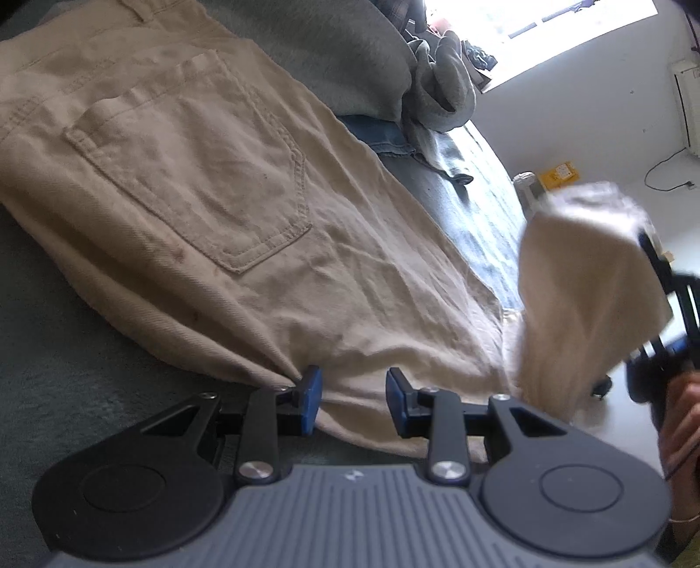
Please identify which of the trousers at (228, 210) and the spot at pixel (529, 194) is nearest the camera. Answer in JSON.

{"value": "trousers at (228, 210)"}

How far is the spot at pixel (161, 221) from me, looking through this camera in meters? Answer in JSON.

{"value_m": 0.115}

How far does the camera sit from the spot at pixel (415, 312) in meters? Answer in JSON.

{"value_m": 0.246}

